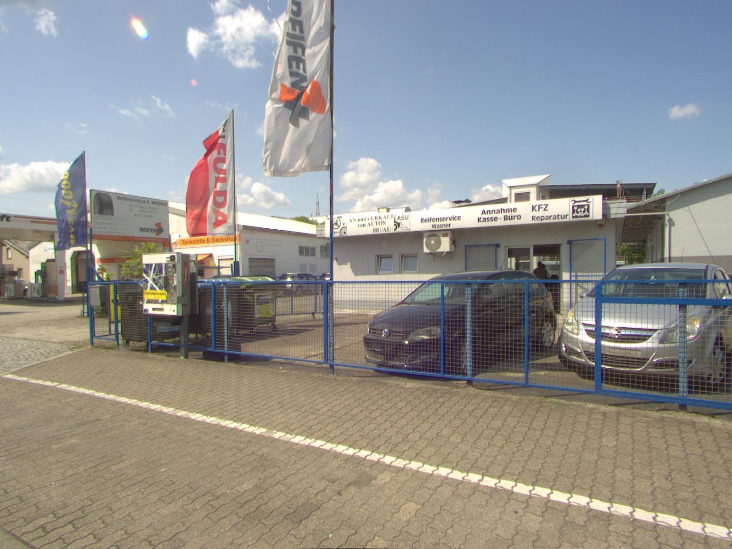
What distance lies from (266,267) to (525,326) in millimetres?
28424

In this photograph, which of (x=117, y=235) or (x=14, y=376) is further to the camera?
(x=117, y=235)

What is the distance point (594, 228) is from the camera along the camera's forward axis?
13096 millimetres

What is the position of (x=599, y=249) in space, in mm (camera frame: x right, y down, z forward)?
(6565, -682, 13003)

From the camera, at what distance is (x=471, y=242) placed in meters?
14.8

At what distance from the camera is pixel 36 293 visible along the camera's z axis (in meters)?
28.4

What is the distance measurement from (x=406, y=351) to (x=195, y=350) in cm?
512

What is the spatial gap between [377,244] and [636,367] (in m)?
11.6

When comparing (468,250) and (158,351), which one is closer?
(158,351)

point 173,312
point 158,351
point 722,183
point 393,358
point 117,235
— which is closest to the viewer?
point 393,358

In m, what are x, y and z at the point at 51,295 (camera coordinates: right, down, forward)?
(-20.06, 1.31, 27.83)

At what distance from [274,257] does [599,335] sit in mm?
29532

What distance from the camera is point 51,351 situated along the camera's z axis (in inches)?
333

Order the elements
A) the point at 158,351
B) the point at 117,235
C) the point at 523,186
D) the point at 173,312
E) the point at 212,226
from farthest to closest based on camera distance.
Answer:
the point at 523,186 → the point at 212,226 → the point at 117,235 → the point at 158,351 → the point at 173,312

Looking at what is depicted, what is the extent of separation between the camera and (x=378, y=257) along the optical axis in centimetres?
1673

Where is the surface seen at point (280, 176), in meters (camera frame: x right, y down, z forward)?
(-1.14, -1.24, 5.93)

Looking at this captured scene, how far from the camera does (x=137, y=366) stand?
689cm

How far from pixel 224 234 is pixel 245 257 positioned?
57.7 feet

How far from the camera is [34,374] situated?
6.69 metres

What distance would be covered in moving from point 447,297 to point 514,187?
75286mm

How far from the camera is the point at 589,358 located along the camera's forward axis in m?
5.57

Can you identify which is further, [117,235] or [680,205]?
[680,205]

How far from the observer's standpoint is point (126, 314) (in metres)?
8.70
